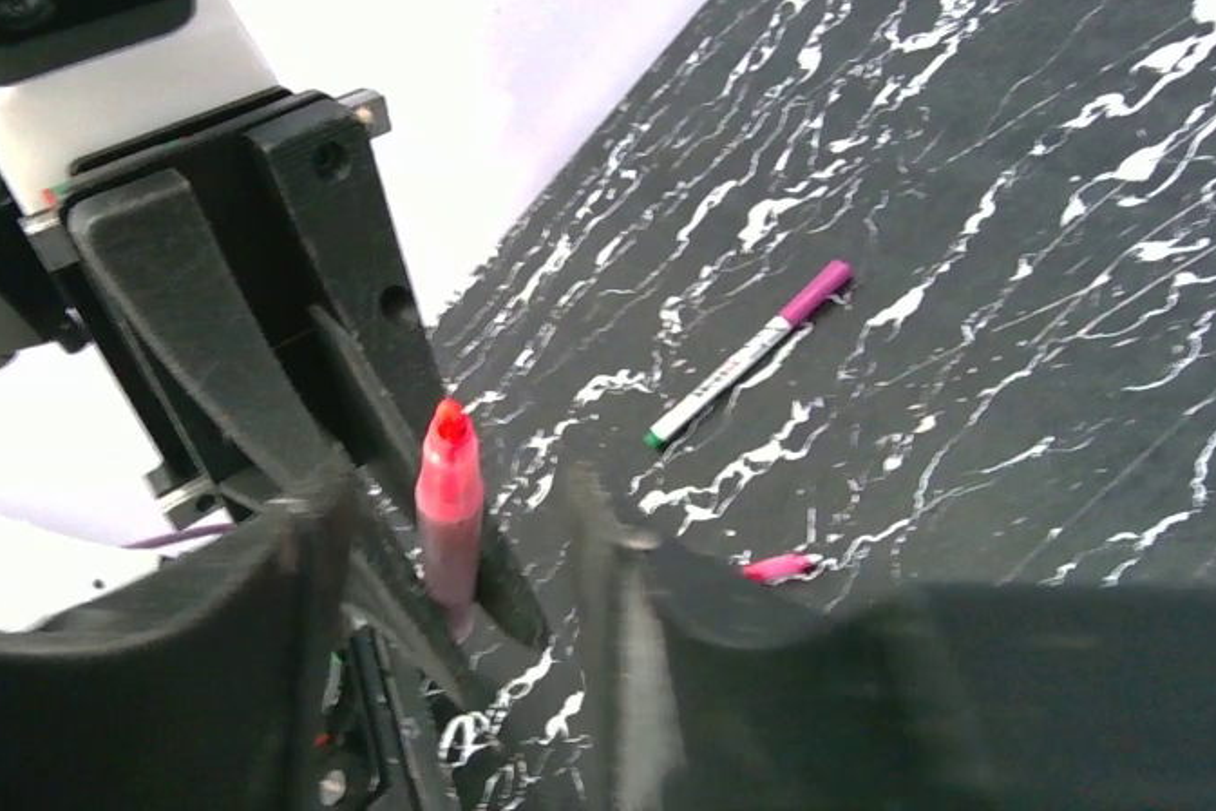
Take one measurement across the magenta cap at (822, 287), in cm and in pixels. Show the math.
Physical span ≈ 4.2 cm
Edges: (786, 322), (847, 264)
Apparent span = √((847 − 786)² + (322 − 264)²) = 84 px
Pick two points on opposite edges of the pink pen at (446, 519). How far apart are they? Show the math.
Physical span ≈ 1.1 cm
Edges: (418, 519), (482, 519)
Apparent span = 482 − 418 = 64 px
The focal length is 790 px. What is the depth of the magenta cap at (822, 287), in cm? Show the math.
Distance = focal length × physical span ÷ apparent span = 790 × 4.2 ÷ 84 = 39.5 cm
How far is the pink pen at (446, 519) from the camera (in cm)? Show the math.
Distance = focal length × physical span ÷ apparent span = 790 × 1.1 ÷ 64 = 13.6 cm
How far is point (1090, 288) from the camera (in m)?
0.324
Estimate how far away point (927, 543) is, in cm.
31.8
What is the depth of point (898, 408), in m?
0.358
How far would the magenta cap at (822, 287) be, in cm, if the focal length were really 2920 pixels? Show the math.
Distance = focal length × physical span ÷ apparent span = 2920 × 4.2 ÷ 84 = 146.0 cm
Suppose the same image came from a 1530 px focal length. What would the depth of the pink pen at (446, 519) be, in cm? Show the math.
Distance = focal length × physical span ÷ apparent span = 1530 × 1.1 ÷ 64 = 26.3 cm
